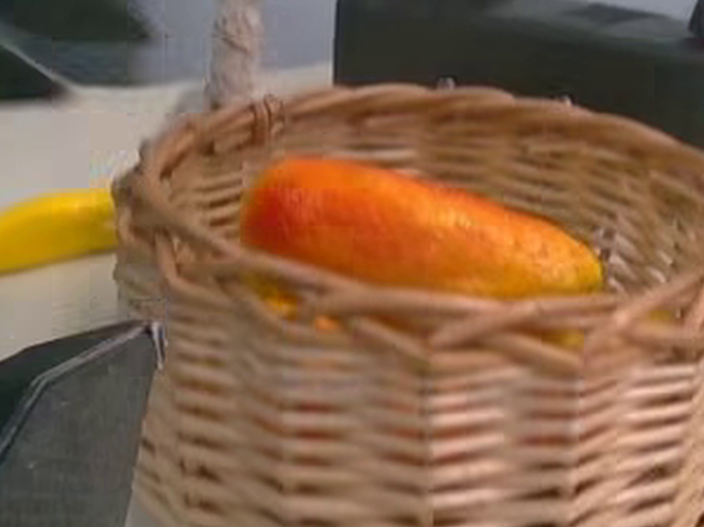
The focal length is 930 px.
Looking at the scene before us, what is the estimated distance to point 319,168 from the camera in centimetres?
29.3

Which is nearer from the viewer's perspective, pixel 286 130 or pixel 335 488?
pixel 335 488

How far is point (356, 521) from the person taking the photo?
0.726ft

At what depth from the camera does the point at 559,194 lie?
0.37 m

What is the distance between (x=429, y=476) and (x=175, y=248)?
84 mm

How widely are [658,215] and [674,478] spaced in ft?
0.47

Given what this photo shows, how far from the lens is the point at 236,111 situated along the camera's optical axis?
32.5 centimetres

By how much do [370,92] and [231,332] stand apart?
17.2cm

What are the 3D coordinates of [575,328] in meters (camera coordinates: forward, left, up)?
(0.198, -0.048, -0.014)

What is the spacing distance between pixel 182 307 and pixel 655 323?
0.361 feet

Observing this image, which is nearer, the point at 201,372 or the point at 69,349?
the point at 69,349

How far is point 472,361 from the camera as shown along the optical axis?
7.82 inches

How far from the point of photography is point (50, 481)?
74 millimetres

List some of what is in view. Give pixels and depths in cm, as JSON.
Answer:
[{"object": "basket", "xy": [453, 445], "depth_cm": 20.7}]

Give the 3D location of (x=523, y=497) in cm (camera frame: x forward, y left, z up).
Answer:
(21.2, -4.0, -5.4)

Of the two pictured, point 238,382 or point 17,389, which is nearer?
point 17,389

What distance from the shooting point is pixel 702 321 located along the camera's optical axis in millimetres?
211

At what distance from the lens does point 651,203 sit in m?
0.34
